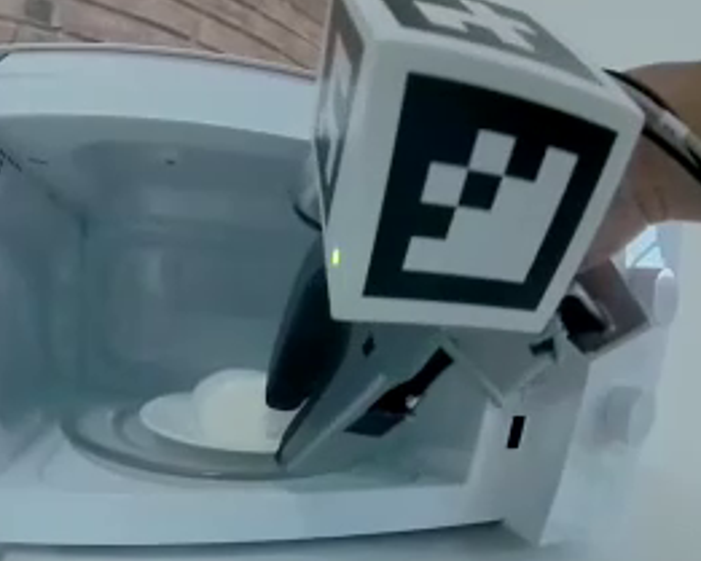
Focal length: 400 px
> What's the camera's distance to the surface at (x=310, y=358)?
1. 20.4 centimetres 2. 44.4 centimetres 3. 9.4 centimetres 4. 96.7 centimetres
1. 20.4 centimetres
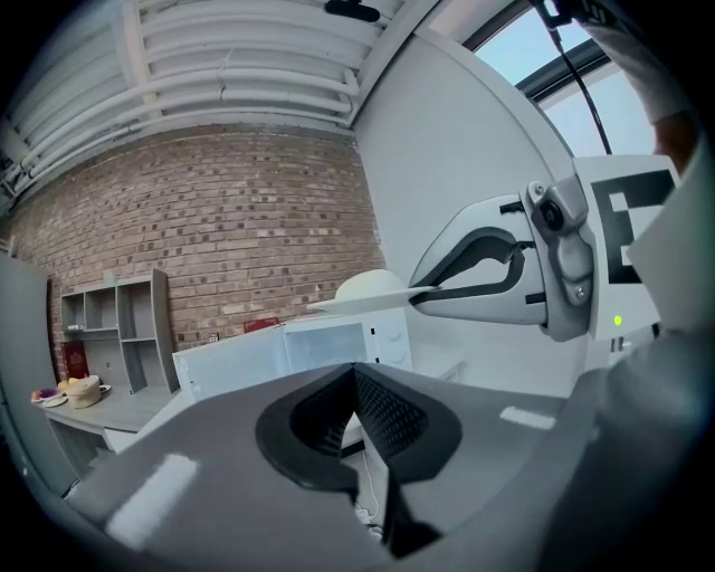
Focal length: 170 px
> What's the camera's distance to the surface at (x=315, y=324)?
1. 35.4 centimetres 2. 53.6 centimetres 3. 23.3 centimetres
2. 53.6 centimetres
